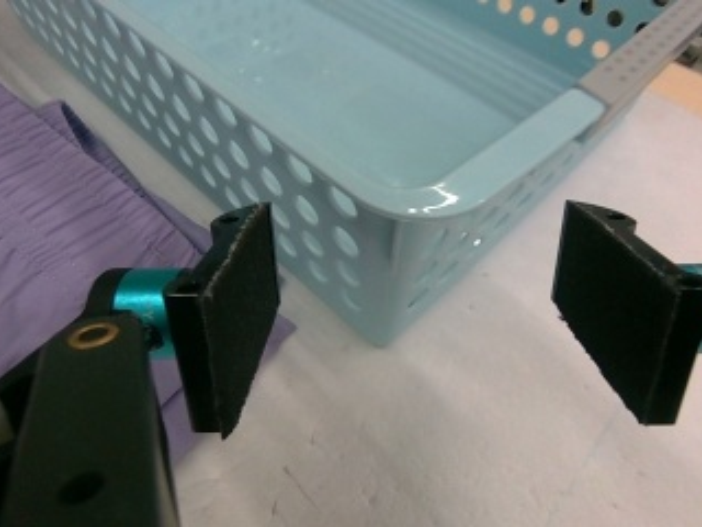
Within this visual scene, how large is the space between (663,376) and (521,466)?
0.078m

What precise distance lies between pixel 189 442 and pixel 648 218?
0.200 m

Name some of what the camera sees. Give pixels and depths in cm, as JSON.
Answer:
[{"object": "garment", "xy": [14, 220], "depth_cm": 15.6}]

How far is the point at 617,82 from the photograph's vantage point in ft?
0.412

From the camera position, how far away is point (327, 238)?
0.130 meters

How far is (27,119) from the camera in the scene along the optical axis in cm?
17.8

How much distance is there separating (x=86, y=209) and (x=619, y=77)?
0.164 metres

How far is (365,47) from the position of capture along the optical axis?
265mm

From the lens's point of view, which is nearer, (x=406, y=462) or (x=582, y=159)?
(x=406, y=462)

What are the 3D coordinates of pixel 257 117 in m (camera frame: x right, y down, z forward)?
(-0.020, -0.032, 0.106)

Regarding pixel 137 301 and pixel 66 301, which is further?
pixel 66 301

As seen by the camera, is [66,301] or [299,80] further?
[299,80]

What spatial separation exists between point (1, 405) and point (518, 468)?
13.0cm

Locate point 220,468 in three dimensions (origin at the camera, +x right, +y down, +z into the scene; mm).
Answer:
(-38, 60, 142)

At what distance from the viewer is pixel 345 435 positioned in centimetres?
14.7

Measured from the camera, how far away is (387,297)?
5.21 inches

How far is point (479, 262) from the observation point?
186 millimetres

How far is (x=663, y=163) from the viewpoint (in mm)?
221
